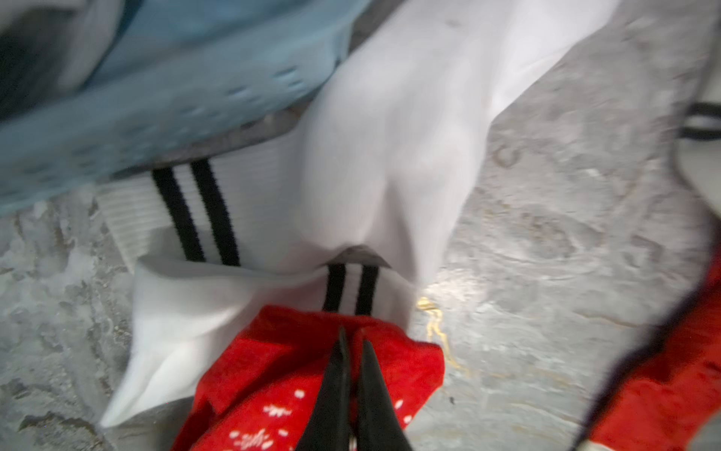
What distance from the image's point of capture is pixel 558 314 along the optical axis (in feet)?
0.507

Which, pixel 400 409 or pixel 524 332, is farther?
pixel 524 332

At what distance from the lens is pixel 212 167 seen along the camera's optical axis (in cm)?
12.7

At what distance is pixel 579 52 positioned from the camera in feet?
0.411

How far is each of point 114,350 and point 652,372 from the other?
323mm

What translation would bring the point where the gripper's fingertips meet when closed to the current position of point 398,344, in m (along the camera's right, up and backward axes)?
(0.016, 0.003, -0.002)

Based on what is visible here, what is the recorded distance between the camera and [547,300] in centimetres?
15.2

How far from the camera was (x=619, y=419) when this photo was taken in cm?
16.2

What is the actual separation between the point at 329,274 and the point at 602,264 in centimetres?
16.2

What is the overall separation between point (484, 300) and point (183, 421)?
0.647ft

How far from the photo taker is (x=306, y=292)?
0.456ft

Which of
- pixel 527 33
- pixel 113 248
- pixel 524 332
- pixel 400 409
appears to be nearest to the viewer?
pixel 400 409

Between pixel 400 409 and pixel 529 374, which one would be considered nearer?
pixel 400 409

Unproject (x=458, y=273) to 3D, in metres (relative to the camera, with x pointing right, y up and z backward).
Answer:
(0.060, -0.032, -0.146)

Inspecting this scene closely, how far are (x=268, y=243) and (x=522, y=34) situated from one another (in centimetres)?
15.6

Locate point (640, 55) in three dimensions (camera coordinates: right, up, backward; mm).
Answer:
(145, 75, -127)

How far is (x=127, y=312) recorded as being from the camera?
0.469ft

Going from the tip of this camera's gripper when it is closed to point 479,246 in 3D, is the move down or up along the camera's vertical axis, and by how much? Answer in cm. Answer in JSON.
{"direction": "up", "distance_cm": 3.3}

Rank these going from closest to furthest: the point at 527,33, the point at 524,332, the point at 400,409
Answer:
the point at 400,409, the point at 527,33, the point at 524,332

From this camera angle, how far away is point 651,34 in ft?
0.411

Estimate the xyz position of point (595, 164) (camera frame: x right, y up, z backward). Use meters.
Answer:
(0.131, 0.025, -0.137)

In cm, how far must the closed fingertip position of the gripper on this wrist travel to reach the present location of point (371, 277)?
5.2

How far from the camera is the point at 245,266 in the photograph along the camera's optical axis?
5.44 inches

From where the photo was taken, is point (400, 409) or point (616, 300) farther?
point (616, 300)

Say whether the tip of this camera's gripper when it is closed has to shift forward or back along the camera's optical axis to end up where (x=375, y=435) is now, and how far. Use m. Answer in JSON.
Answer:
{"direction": "back", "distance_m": 0.039}

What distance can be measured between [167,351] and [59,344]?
0.075m

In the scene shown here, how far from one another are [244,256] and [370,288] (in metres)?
0.072
